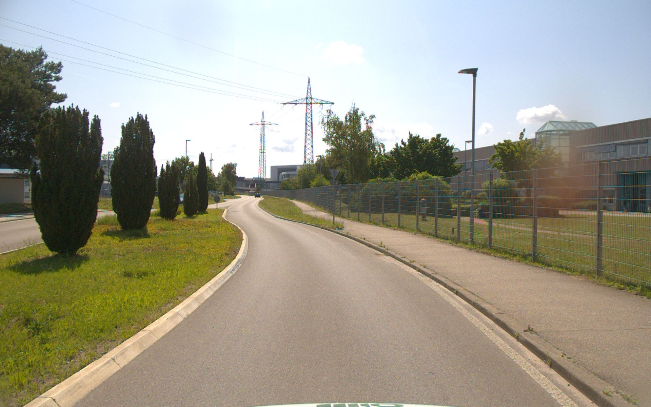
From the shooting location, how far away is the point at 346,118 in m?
48.0

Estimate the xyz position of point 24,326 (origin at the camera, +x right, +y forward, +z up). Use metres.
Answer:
(-3.37, 6.01, -1.32)

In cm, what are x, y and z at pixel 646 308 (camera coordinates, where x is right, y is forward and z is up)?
(421, 730, -138)

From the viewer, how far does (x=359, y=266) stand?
501 inches

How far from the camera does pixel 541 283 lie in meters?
9.49

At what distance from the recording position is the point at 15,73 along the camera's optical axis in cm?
3592

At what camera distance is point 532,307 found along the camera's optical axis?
7.55 metres

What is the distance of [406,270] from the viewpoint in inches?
480

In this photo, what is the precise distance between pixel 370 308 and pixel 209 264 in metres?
4.86

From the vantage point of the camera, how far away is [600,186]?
384 inches

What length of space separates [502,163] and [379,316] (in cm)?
3304

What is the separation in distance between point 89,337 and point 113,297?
6.59 ft

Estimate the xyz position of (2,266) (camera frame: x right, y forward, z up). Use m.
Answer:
(-6.49, 10.83, -1.24)

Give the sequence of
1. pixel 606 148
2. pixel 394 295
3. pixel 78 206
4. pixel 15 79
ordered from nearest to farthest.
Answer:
1. pixel 394 295
2. pixel 78 206
3. pixel 15 79
4. pixel 606 148

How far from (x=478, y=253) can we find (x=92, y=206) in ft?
31.6

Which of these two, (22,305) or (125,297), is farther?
(125,297)

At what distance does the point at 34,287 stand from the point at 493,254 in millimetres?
10417

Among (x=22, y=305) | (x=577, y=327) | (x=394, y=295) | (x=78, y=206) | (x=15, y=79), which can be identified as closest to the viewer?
(x=577, y=327)

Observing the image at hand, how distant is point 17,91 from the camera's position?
31398mm

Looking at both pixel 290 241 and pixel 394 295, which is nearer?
pixel 394 295

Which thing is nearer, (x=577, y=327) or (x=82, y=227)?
(x=577, y=327)

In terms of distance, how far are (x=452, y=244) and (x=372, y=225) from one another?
11362 millimetres

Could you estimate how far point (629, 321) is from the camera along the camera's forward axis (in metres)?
6.57
